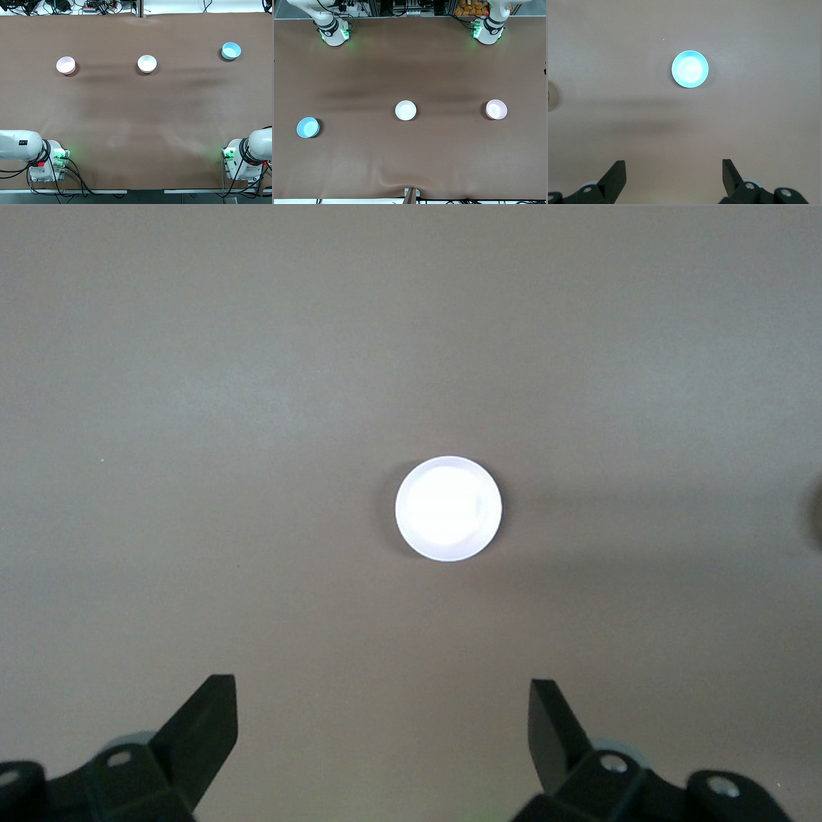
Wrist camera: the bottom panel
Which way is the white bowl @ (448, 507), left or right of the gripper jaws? right
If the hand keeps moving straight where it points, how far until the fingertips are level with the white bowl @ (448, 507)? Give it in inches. 17.4
